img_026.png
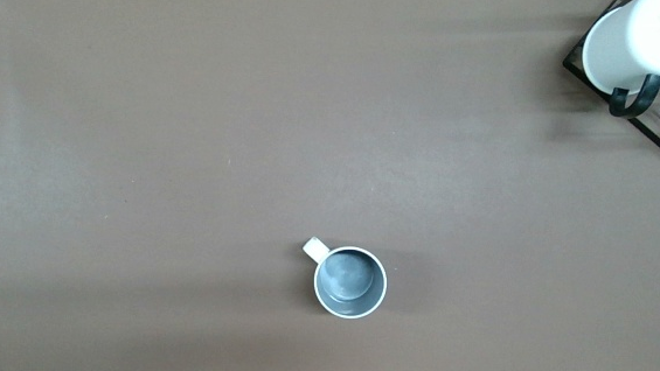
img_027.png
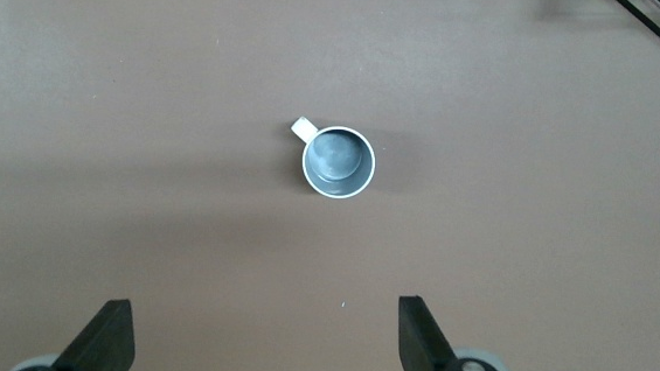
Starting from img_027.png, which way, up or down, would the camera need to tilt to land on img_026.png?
up
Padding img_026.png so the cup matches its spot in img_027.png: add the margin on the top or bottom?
bottom
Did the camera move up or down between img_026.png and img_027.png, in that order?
down
